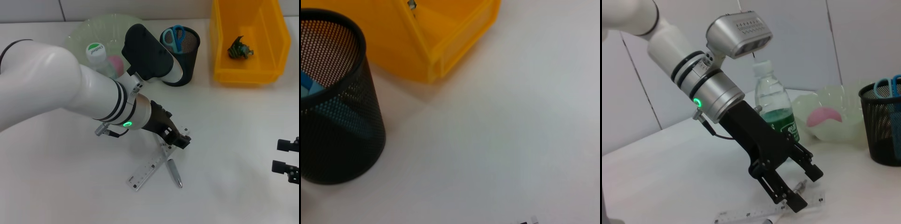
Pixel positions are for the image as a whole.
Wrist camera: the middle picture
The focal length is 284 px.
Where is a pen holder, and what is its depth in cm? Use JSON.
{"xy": [338, 130], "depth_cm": 18.1}
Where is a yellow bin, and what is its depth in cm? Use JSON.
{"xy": [441, 51], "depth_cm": 23.6}
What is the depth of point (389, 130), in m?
0.260
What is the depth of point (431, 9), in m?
0.359
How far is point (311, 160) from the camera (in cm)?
19.1
